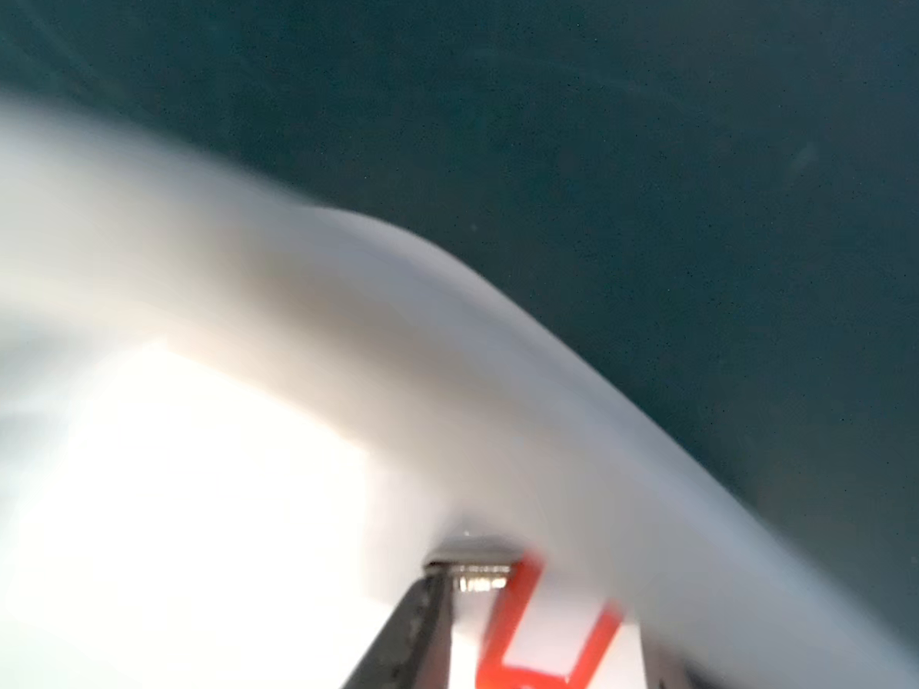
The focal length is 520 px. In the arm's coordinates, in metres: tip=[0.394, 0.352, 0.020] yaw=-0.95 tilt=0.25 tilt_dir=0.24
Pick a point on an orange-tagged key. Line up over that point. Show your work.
Orange-tagged key: at (544, 654)
Where the gripper would land: (535, 628)
Error right in the picture ≈ 0.001 m
Error up in the picture ≈ -0.003 m
Picture right, in the arm's axes = (cos(yaw), sin(yaw)) = (cos(-0.95), sin(-0.95)) = (0.582, -0.813)
Picture up, in the arm's axes = (-sin(yaw), cos(yaw)) = (0.813, 0.582)
Move = error right * picture right + error up * picture up = 0.001 * (0.582, -0.813) + (-0.003) * (0.813, 0.582) = (-0.002, -0.003) m
New position = tip + move = (0.394, 0.352) + (-0.002, -0.003) = (0.392, 0.349) m
Length of the move = sqrt((-0.002)^2 + (-0.003)^2) = 0.004 m
Lined up already (within 0.02 m)? 0.004 < 0.02, so yes
